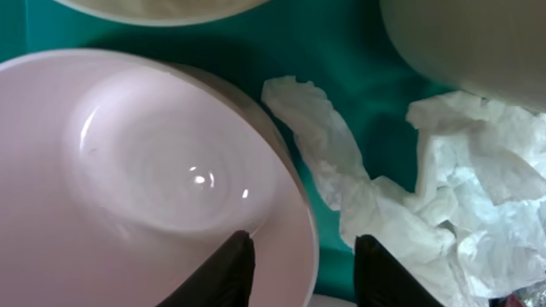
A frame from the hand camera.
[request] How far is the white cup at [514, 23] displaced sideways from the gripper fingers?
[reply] My estimate is 1.6 in right.
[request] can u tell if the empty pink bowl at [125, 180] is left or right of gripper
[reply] Left, that's it.
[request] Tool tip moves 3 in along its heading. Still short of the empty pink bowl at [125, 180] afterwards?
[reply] no
